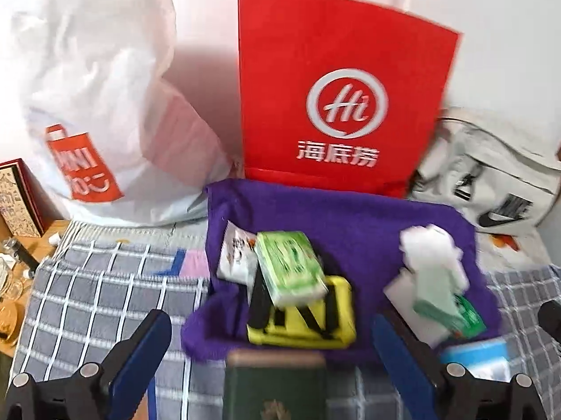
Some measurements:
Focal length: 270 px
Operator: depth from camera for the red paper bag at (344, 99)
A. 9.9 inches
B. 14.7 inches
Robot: A
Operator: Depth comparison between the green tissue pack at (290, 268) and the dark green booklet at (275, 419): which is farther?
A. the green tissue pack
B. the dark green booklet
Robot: A
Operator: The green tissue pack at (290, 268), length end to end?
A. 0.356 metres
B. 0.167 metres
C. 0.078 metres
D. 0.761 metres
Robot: C
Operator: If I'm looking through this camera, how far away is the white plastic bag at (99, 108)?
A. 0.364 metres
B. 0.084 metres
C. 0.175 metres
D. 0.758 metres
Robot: C
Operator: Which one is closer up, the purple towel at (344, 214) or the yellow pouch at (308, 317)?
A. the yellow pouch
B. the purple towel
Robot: A
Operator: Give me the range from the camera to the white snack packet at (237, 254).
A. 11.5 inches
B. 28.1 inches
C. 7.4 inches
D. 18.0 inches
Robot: A
